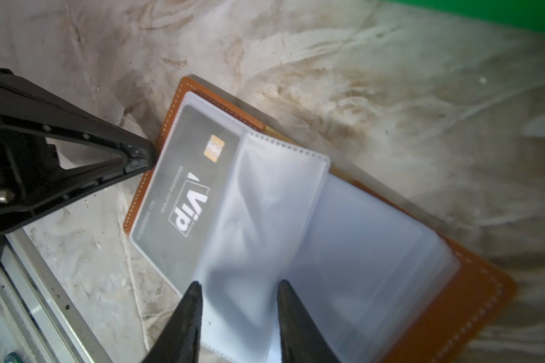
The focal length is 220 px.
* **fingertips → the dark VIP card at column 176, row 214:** 5.2 cm
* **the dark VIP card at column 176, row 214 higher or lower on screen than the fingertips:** higher
